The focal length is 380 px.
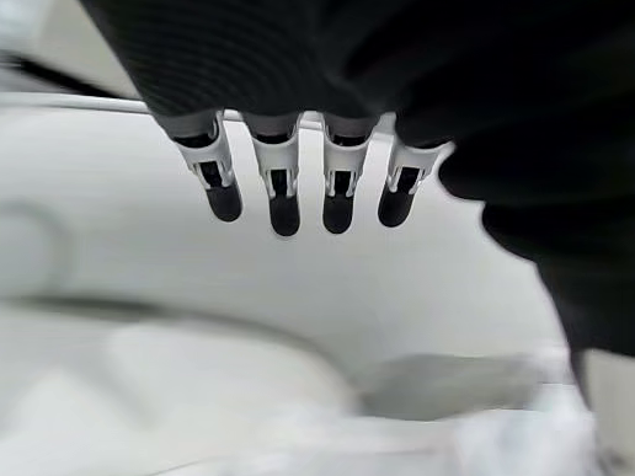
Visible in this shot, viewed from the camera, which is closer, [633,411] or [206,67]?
[206,67]

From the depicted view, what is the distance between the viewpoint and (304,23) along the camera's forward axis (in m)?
0.06

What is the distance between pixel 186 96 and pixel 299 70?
0.02m

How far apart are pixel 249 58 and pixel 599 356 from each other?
10.0 cm

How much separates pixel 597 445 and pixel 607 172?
118 mm

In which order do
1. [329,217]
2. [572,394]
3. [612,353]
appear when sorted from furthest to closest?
1. [572,394]
2. [329,217]
3. [612,353]

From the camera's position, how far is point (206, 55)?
67 mm

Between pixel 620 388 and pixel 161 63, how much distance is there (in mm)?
127

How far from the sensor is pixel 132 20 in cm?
6.2

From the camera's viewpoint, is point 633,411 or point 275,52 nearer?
point 275,52

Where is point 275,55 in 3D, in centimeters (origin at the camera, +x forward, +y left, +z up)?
(6.7, 0.7, 3.0)

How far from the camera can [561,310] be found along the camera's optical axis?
0.09 meters

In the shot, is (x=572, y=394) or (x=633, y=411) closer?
(x=633, y=411)

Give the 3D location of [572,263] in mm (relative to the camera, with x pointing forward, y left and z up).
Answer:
(74, -48, -5)

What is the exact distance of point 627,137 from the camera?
56 millimetres

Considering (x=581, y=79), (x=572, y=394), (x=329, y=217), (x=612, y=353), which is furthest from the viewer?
(x=572, y=394)

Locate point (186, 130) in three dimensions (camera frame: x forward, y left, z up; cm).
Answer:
(10.4, 3.5, 2.8)

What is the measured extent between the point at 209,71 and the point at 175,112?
0.02 metres

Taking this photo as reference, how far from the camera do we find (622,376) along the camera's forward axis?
9.4 cm

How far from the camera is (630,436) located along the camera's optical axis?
11.2 cm

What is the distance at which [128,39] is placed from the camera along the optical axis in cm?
6.6

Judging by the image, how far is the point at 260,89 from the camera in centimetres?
7.4

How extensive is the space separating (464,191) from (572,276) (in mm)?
27
